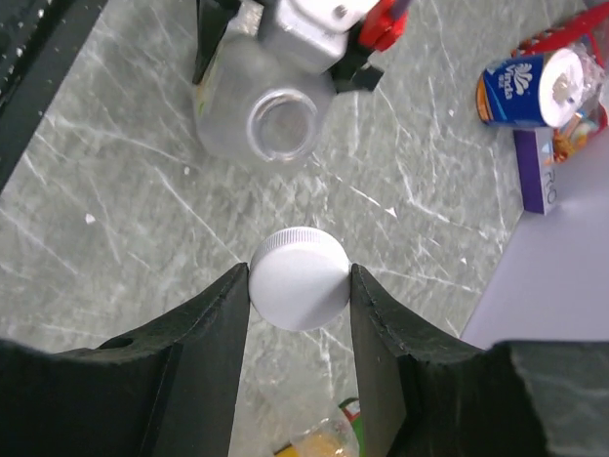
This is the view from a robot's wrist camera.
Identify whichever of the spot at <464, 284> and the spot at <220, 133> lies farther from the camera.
The spot at <464, 284>

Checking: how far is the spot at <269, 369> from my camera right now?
525 millimetres

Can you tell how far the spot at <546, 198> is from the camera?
665 millimetres

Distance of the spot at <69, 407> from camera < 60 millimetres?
Yes

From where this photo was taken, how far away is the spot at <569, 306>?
597 millimetres

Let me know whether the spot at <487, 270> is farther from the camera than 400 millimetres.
Yes

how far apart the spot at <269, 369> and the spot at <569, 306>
480 millimetres

